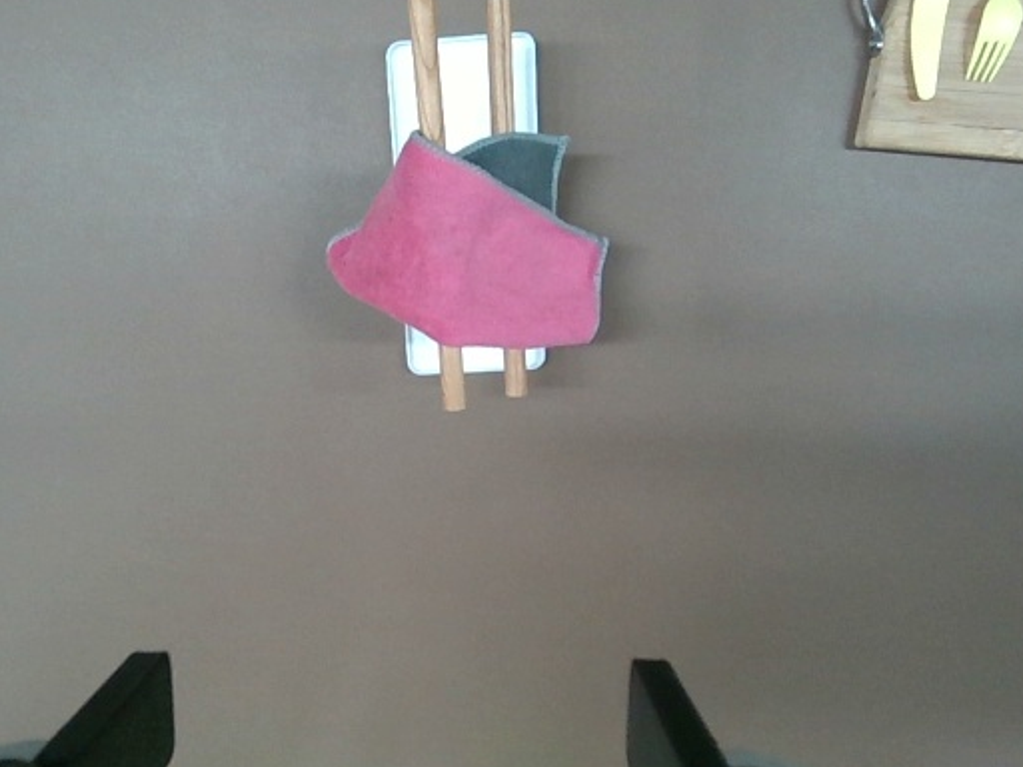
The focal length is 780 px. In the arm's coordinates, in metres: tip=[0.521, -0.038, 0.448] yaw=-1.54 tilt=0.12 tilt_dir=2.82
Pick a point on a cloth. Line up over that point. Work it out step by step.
Cloth: pixel (460, 250)
Spot straight below the gripper: (458, 402)
Gap right in the image ≈ 0.003 m
Gap up in the image ≈ 0.093 m
Image right, in the arm's axes = (cos(yaw), sin(yaw)) = (cos(-1.54), sin(-1.54)) = (0.031, -1.000)
Image up, in the arm's axes = (-sin(yaw), cos(yaw)) = (1.000, 0.031)
Move = gap right × image right + gap up × image up = 0.003 × (0.031, -1.000) + 0.093 × (1.000, 0.031) = (0.093, 0.000) m
New position = tip + move = (0.521, -0.038) + (0.093, 0.000) = (0.614, -0.038) m
Length of the move = √(0.093² + 0.000²) = 0.093 m
Already lined up (within 0.02 m)? 0.093 ≥ 0.02, so no
